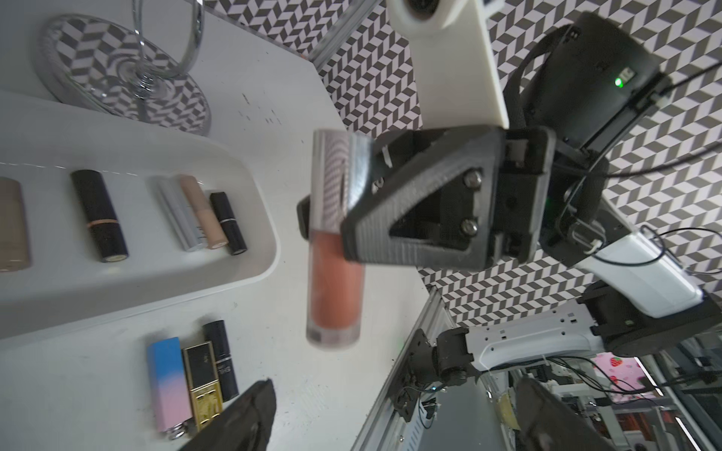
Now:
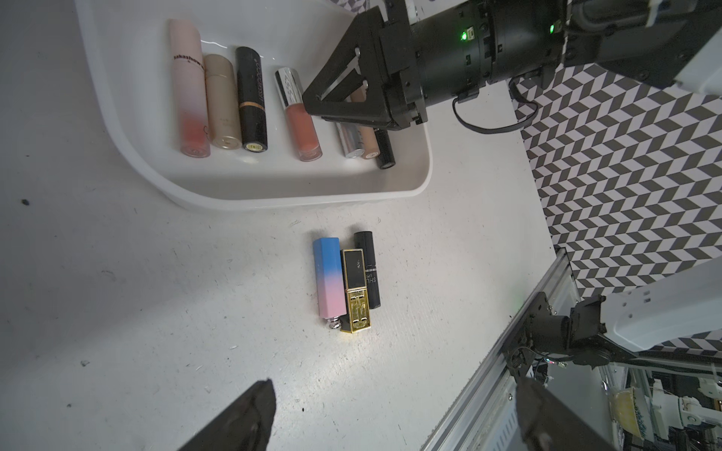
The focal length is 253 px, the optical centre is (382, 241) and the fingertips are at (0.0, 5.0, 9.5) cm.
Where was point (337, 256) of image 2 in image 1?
[177, 357]
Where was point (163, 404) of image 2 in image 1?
out of view
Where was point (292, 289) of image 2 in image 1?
[116, 409]
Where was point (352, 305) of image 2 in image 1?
[199, 405]
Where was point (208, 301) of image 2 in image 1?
out of view
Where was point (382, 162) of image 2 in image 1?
[233, 250]
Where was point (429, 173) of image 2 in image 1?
[277, 255]
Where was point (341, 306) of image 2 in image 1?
[185, 411]
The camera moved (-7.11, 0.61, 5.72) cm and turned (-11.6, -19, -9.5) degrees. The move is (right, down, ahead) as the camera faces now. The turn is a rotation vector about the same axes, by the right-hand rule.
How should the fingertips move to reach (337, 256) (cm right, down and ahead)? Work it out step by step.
Same point in image 1: (177, 357)
Lens distortion: small
Without the rotation = (177, 357) rotated by (11.6, 19, 9.5) degrees = (288, 264)
Parallax in x = 288 − 337 = -49 px
Pixels from centre = 288 − 382 = -94 px
Depth = (focal length × move right − pixels from centre × move ahead) ÷ parallax = (253 × (-7.11) − (-94) × 5.72) ÷ (-49) = (-1798.83 − (-537.68)) ÷ (-49) = -1261.15 ÷ (-49) = 25.7 cm
Right of the camera = (x − centre x) × depth ÷ focal length = (337 − 382) × 25.7 ÷ 253 = -4.6 cm
Down from the camera = (y − centre y) × depth ÷ focal length = (256 − 241) × 25.7 ÷ 253 = 1.5 cm
Offset = (right, down, depth) − fingertips = (-4.6, 1.5, 25.7) − (0.0, 5.0, 9.5) = (-4.6, -3.5, 16.2) cm
Between the fingers? no
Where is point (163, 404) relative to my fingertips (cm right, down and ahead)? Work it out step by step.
Same point in image 1: out of view, so can't triangulate
Depth ≈ 17.2 cm
Right of the camera ≈ -15.0 cm
Down from the camera ≈ 10.4 cm
Offset = (right, down, depth) − fingertips = (-15.0, 10.4, 17.2) − (0.0, 5.0, 9.5) = (-15.0, 5.4, 7.7) cm
Between the fingers? no
